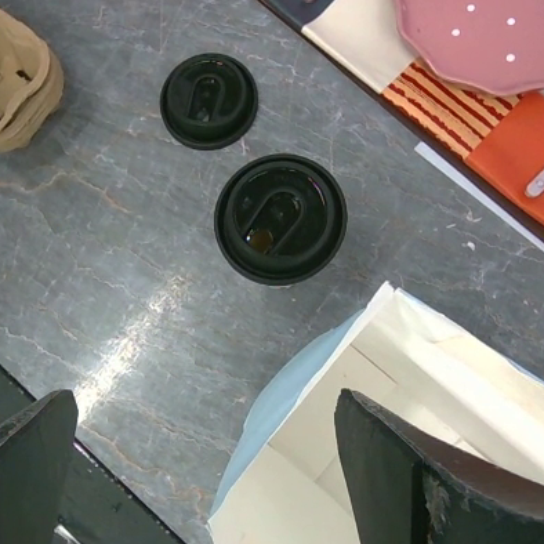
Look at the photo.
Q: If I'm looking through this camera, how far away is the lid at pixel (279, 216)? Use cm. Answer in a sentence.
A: The lid at pixel (279, 216) appears at a camera distance of 35.5cm.
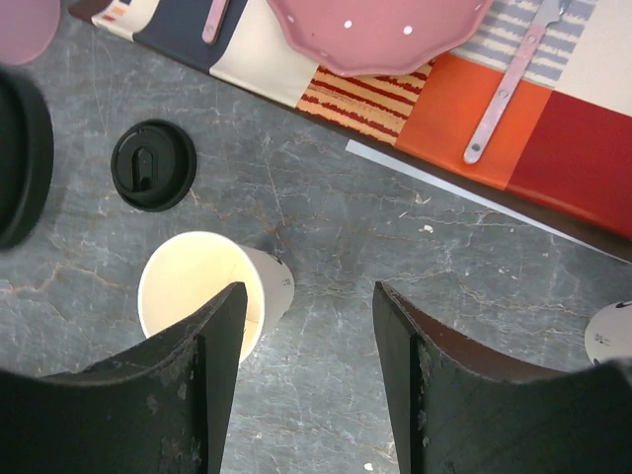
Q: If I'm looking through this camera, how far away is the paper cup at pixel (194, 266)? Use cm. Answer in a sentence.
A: The paper cup at pixel (194, 266) appears at a camera distance of 27.1cm.
